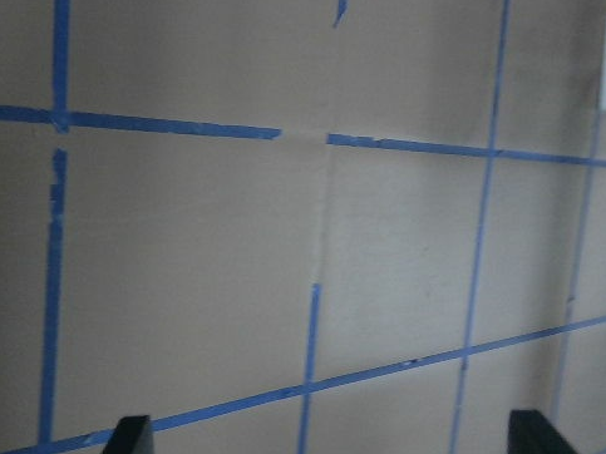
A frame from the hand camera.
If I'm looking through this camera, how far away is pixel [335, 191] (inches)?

21.7 in

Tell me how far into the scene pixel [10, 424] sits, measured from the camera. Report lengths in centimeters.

39.7 cm

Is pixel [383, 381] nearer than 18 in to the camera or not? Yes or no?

no

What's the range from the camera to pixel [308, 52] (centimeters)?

50.9 cm

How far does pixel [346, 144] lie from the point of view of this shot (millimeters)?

551 mm

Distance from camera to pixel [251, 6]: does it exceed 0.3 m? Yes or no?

yes

